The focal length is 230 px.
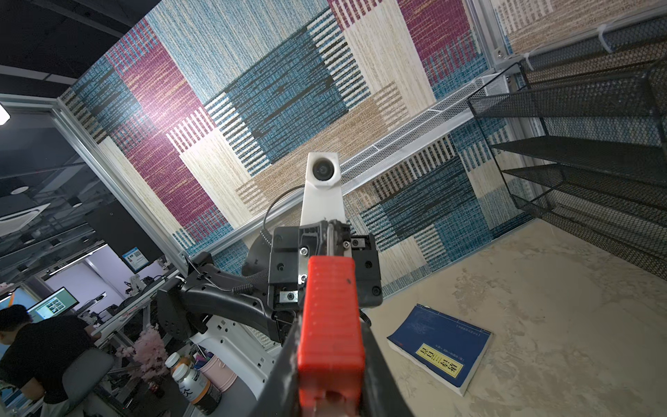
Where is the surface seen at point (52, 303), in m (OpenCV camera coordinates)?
(-2.724, 0.897, 2.300)

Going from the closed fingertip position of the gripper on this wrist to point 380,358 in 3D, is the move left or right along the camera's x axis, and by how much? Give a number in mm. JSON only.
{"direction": "right", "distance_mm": 17}

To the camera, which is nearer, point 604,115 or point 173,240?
point 604,115

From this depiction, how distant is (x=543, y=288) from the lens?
48.7 cm

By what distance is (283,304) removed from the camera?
0.21 metres

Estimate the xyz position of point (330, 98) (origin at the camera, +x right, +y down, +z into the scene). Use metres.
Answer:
(0.001, -0.263, 0.616)

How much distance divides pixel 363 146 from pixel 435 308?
436 mm

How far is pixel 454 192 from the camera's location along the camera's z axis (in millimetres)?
690

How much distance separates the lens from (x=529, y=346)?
42.1 centimetres

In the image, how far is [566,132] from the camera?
50.1 cm

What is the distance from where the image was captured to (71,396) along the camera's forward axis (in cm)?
177.5

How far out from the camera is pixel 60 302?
2.35 m

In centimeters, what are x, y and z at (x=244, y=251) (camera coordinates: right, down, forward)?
(-27.0, 13.4, 74.2)

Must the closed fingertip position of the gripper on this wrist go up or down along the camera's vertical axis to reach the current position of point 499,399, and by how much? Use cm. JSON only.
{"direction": "down", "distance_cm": 25.0}

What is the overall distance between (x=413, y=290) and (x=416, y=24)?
653mm

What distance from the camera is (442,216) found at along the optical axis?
71.1 cm

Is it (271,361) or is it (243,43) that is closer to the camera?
(271,361)

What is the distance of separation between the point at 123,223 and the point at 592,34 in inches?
47.14

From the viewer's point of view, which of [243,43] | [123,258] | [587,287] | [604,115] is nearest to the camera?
[604,115]

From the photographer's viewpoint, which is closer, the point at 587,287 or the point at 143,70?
the point at 587,287

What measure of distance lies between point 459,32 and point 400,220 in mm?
474

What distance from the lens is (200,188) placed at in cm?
68.6

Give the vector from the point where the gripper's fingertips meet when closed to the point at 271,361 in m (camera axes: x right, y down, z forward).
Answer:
(-0.115, 0.242, 0.376)

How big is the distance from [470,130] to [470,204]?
0.20 metres

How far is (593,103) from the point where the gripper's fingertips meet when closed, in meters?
0.40

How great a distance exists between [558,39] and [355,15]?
40.9cm

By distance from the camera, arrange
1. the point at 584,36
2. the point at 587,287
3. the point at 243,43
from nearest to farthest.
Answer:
the point at 584,36, the point at 587,287, the point at 243,43
